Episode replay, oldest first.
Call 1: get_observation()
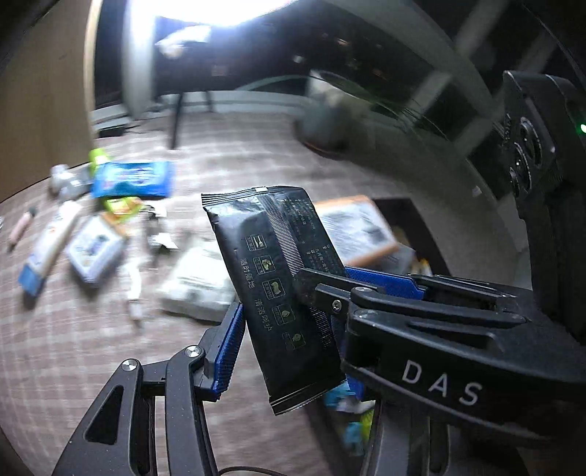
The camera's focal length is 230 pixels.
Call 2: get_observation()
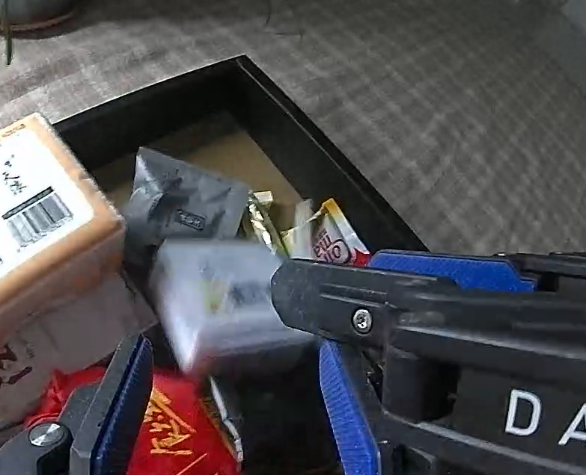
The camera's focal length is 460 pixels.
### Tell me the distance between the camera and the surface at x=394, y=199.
14.6 inches

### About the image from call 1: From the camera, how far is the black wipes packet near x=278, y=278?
4.9 inches

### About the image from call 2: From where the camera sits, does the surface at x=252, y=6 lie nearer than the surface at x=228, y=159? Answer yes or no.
no

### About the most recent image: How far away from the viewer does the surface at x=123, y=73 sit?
13.2 inches

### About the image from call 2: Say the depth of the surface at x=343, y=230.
12.0 inches

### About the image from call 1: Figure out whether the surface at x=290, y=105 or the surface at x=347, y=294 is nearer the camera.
the surface at x=347, y=294

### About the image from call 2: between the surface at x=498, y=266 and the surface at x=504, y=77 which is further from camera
the surface at x=504, y=77

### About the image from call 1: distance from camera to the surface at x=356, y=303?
2.8 inches

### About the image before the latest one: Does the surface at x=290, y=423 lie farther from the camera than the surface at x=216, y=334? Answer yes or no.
yes

